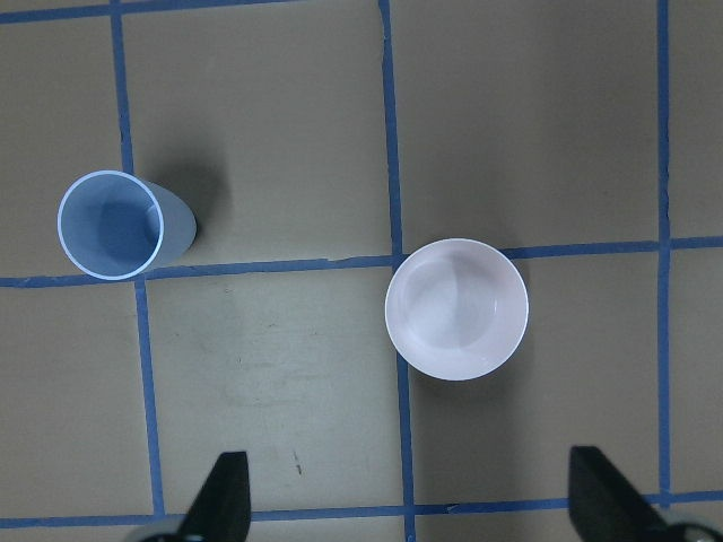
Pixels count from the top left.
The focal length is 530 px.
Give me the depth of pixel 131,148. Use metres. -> About 0.484 metres
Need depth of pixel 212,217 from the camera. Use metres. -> About 0.491 metres
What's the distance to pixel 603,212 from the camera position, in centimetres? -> About 48.0 centimetres
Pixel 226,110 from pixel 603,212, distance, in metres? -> About 0.354 metres
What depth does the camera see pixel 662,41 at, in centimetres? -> About 45.8 centimetres
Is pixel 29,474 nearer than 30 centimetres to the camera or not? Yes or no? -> No
